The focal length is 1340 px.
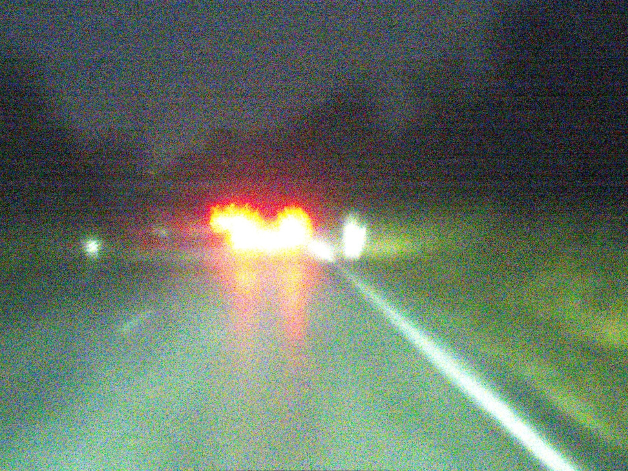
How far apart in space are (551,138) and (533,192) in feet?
5.56

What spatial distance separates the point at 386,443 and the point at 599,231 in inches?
890

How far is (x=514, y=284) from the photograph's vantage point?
1040 inches

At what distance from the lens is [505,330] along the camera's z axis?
17198 millimetres

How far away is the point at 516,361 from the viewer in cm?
1362

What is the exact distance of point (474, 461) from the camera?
27.6 feet

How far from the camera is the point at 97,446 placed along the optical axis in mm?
8813

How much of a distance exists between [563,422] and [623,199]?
22.1 metres

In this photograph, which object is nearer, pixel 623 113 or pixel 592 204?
pixel 623 113

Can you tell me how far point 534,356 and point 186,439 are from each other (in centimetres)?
562

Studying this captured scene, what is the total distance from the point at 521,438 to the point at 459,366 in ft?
12.9

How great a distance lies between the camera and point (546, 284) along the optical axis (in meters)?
26.0

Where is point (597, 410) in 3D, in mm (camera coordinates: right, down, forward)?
(2117, 1300, 10083)

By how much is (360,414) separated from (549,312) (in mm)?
12038

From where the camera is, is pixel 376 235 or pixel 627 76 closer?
pixel 627 76

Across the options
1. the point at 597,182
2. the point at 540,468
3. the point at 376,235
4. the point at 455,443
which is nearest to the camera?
the point at 540,468

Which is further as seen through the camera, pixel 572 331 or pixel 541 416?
pixel 572 331

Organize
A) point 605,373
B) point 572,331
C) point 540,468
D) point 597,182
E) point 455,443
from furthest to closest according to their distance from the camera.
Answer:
point 597,182 > point 572,331 > point 605,373 > point 455,443 > point 540,468

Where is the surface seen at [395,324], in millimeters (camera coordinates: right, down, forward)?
(1112, 1196, 18296)

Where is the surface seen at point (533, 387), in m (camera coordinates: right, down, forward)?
(1.94, 1.34, 11.92)

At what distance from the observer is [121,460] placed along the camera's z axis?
8.14 meters

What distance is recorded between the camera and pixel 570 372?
12.7 metres

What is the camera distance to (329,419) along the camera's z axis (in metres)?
9.93
